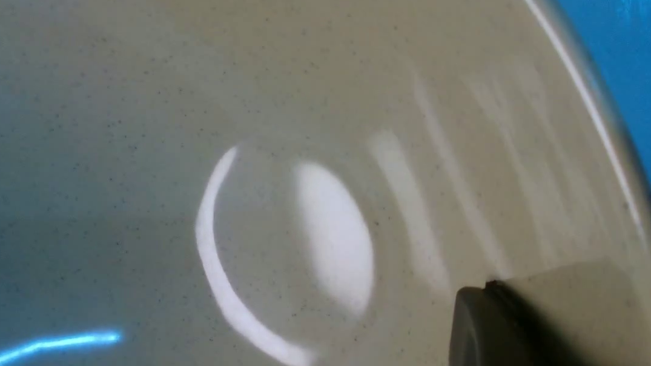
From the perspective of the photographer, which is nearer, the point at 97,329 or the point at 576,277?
the point at 576,277

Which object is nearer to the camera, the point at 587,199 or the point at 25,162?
the point at 587,199

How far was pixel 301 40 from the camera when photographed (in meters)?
0.123

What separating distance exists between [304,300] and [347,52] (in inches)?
2.91

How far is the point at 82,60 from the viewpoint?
14.4 centimetres

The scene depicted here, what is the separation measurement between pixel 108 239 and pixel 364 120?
0.089m

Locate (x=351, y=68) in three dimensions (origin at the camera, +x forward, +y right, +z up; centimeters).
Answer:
(12.0, 0.6, 2.5)

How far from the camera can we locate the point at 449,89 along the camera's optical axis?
0.102 m

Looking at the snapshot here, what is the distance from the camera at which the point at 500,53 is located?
0.087 meters

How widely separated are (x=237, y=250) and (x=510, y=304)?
0.083 m

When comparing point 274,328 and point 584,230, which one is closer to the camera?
point 584,230

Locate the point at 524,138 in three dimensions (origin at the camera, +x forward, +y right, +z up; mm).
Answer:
(91, 32, 7)

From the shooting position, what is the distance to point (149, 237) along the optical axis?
166mm

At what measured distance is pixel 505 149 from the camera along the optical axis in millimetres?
97

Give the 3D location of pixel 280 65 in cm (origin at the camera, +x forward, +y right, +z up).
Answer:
(13.1, -1.1, 2.8)

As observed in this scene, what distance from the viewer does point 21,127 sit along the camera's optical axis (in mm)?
151

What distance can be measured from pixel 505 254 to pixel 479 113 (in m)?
0.028

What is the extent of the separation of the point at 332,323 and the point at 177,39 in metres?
0.087

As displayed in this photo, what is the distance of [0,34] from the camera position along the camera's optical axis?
140mm

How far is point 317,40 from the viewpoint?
0.396 feet

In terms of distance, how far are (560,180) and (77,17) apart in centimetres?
11.9
